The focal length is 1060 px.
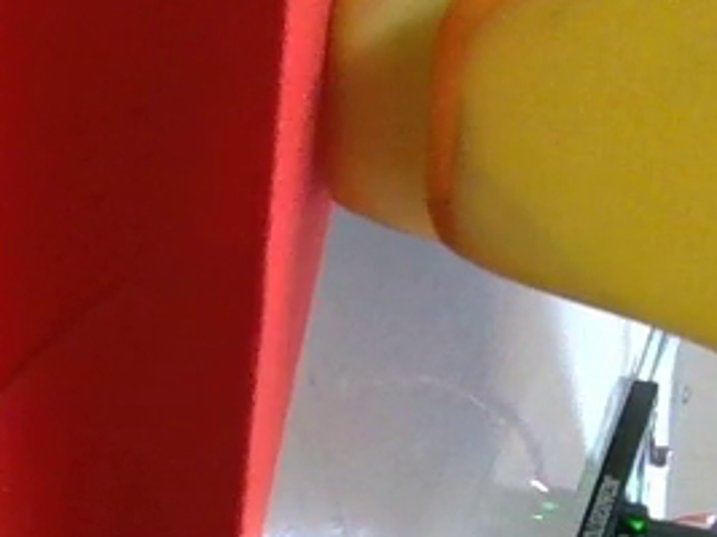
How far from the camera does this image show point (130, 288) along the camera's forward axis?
67mm

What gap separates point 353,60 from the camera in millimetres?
64

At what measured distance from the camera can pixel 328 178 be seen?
0.226 ft

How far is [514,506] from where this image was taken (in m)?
0.263

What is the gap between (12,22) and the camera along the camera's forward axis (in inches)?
2.31

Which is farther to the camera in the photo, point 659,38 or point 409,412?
point 409,412

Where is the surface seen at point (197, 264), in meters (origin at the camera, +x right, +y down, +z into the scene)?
(-0.010, 0.000, 0.066)

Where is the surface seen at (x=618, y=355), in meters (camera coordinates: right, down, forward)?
(0.094, 0.033, 0.404)

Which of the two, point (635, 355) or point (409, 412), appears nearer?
point (409, 412)

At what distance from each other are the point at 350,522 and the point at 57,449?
8.5 cm

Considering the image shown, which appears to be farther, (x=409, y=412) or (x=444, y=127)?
(x=409, y=412)

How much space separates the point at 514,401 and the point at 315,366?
0.123m

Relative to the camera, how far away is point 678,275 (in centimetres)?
5.6

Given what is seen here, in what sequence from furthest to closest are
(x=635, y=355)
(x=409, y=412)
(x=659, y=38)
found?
1. (x=635, y=355)
2. (x=409, y=412)
3. (x=659, y=38)

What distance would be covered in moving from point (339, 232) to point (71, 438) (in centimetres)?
6.4

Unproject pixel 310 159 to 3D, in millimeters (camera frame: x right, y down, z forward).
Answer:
(-3, -7, 67)

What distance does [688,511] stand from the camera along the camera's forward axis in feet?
2.379

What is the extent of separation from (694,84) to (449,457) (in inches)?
5.97

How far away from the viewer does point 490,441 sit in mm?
227

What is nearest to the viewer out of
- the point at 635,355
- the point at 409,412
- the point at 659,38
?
the point at 659,38

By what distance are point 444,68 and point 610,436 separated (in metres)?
0.380

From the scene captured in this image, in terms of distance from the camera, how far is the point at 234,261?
2.58 inches
